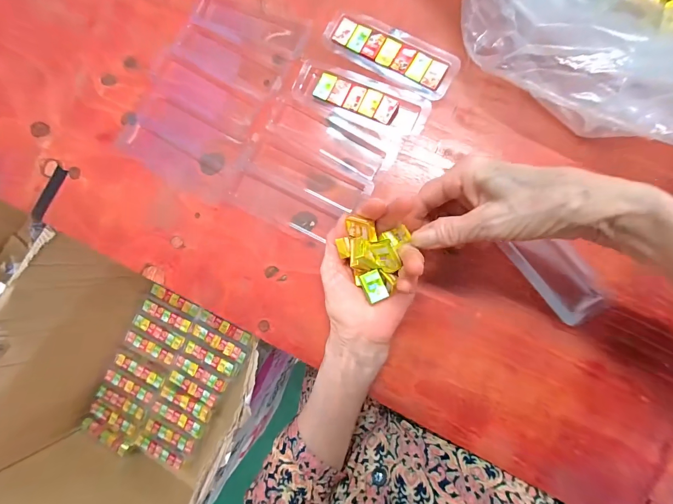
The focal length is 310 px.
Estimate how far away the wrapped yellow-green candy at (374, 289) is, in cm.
25.2
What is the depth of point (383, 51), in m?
0.307
